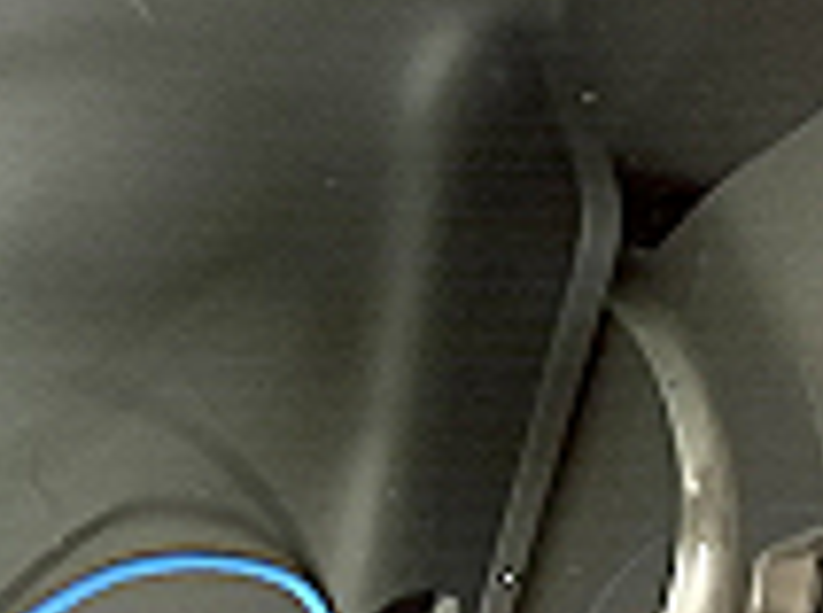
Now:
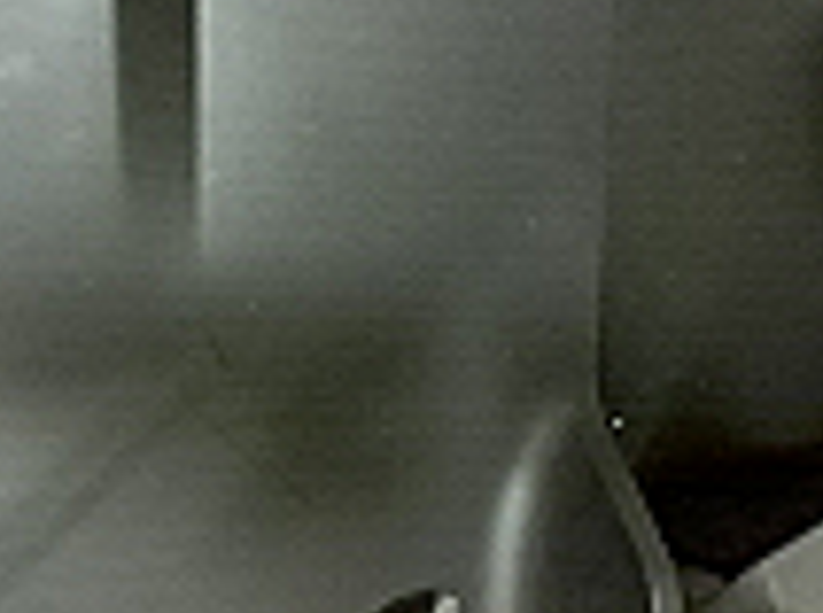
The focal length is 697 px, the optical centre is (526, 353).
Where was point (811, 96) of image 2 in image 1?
out of view
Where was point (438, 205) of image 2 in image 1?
out of view
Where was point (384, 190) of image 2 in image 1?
out of view
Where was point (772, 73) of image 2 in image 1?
out of view
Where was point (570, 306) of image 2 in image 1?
out of view
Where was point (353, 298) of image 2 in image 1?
out of view
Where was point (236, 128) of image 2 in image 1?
out of view
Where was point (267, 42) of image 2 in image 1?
out of view
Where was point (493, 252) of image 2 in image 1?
out of view
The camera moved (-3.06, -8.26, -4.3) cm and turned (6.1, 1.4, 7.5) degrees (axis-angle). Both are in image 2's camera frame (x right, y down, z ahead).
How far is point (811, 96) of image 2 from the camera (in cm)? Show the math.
In image 1: out of view, so can't triangulate
Estimated depth: about 32.3 cm
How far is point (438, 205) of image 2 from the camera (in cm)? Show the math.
In image 1: out of view, so can't triangulate
Estimated depth: about 20.2 cm
